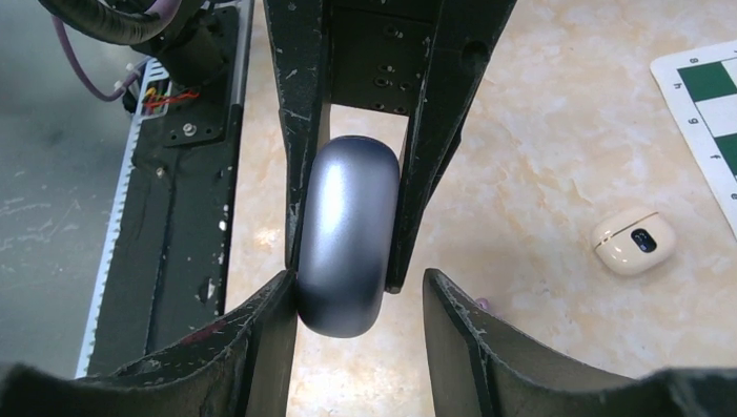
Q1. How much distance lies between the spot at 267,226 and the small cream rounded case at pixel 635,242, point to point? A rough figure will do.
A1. approximately 0.30 meters

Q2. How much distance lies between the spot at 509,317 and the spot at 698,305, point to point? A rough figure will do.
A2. approximately 0.13 meters

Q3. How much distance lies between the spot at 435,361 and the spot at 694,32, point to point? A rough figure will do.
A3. approximately 0.46 meters

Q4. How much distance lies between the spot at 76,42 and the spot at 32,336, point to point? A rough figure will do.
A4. approximately 0.39 meters

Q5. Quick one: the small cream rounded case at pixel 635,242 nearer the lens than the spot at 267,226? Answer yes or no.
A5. yes

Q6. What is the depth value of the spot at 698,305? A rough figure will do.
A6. approximately 0.31 meters

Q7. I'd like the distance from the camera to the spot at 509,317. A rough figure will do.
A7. approximately 0.34 meters

